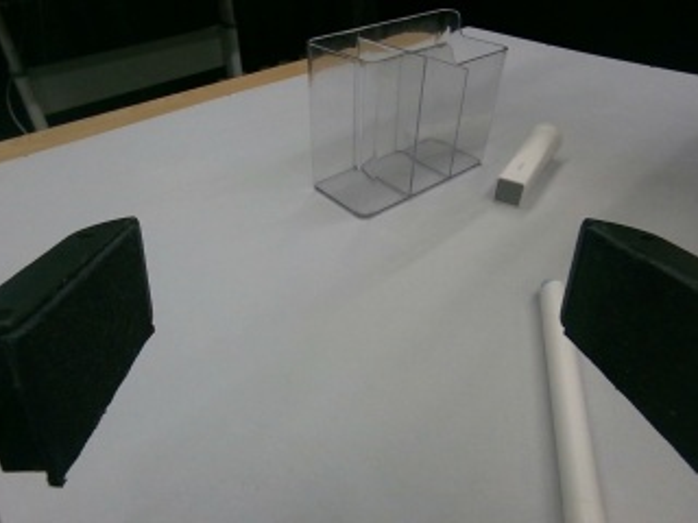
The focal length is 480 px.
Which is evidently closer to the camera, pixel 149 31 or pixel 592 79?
pixel 592 79

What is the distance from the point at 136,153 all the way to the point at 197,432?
0.933 ft

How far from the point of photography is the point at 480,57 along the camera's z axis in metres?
0.307

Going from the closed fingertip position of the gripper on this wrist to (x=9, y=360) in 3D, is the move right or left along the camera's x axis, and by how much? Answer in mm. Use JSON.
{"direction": "left", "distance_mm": 39}

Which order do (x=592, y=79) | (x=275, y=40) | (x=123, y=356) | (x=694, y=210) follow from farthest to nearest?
(x=275, y=40)
(x=592, y=79)
(x=694, y=210)
(x=123, y=356)

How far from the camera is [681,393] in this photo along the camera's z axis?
0.078 m

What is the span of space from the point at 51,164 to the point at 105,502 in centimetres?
31.4

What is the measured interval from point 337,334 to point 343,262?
2.24 inches

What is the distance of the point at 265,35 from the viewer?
2262 mm

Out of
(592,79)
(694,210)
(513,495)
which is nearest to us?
(513,495)

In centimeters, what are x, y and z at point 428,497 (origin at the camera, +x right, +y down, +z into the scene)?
(2.9, 8.8, 17.6)

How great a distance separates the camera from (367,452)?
0.190 metres

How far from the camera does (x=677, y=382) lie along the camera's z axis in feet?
0.256

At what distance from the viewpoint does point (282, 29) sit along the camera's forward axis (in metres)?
2.300

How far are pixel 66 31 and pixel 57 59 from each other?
235 mm

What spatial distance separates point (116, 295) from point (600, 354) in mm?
89

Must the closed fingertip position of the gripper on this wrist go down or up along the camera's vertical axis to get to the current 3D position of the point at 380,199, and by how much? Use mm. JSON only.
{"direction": "up", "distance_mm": 37}

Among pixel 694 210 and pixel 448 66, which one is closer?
pixel 448 66

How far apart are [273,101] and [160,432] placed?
37.3 centimetres

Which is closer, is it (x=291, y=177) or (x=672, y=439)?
(x=672, y=439)

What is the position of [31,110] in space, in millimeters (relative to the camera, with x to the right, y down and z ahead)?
(-1054, -504, 1506)

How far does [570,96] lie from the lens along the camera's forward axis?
49.0 centimetres

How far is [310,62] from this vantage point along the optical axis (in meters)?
0.292

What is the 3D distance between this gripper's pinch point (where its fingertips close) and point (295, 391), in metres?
0.124

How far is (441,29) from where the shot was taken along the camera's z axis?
0.347 meters

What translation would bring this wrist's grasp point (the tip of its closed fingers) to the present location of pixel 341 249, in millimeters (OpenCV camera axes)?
(-4, -3, 185)

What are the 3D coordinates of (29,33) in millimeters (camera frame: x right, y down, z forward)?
(-1124, -803, 1594)
